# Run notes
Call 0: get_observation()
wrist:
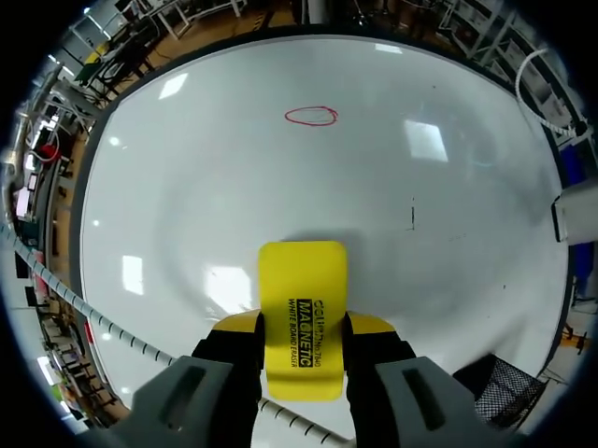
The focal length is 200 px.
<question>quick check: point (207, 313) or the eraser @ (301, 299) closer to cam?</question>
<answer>the eraser @ (301, 299)</answer>
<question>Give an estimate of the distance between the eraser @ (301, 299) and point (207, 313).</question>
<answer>roughly 8.8 cm</answer>
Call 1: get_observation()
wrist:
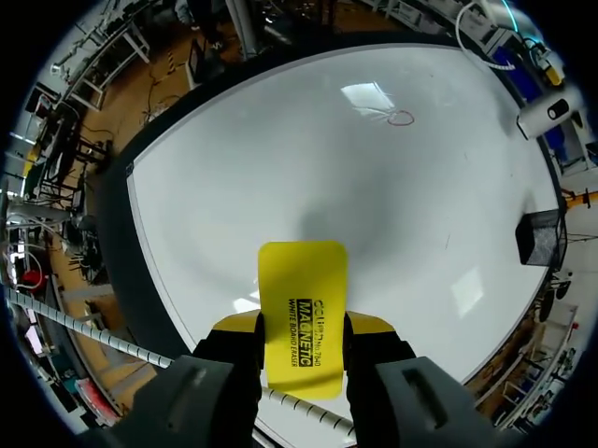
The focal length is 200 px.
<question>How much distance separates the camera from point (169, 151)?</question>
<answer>roughly 20.7 cm</answer>
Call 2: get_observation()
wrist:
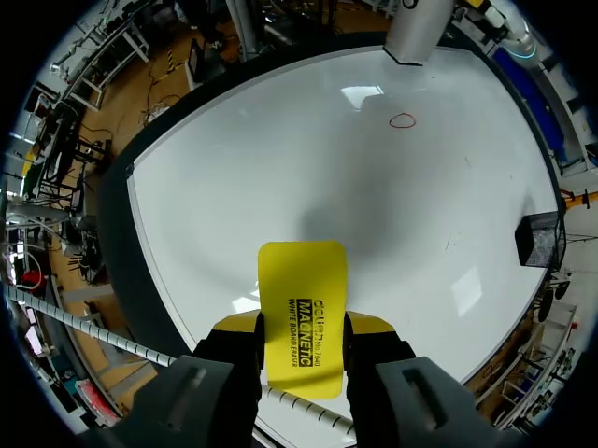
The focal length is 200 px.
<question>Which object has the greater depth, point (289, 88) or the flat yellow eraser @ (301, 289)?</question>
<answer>point (289, 88)</answer>
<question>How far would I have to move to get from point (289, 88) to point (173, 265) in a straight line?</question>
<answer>roughly 26.5 cm</answer>
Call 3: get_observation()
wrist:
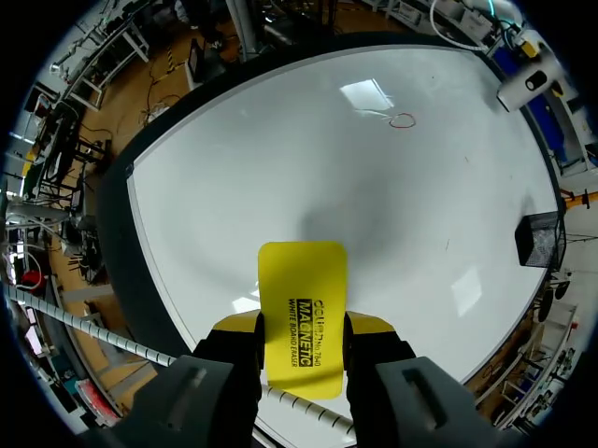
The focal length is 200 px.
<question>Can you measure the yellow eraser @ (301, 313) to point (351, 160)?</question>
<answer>roughly 16.4 cm</answer>
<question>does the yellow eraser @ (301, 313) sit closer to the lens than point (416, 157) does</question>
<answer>yes</answer>
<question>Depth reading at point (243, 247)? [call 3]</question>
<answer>roughly 19.5 cm</answer>
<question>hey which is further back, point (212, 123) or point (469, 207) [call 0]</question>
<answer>point (212, 123)</answer>
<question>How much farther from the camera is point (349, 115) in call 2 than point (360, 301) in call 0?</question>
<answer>7.7 cm</answer>
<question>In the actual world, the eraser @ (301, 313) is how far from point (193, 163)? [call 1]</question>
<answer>roughly 21.0 cm</answer>
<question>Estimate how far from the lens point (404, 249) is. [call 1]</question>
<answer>roughly 18.9 cm</answer>
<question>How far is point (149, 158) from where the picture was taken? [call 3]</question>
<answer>roughly 20.8 cm</answer>
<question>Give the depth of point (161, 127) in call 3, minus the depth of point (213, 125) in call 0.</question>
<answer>6.1 cm</answer>
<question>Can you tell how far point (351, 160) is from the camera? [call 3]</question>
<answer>roughly 19.8 cm</answer>
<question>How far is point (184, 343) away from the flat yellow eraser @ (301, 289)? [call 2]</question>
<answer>roughly 21.5 cm</answer>
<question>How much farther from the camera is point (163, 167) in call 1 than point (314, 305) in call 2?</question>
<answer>10.9 cm</answer>
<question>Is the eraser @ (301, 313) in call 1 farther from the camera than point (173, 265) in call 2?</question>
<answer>no</answer>
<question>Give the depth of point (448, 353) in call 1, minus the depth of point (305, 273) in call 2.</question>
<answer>7.6 cm</answer>
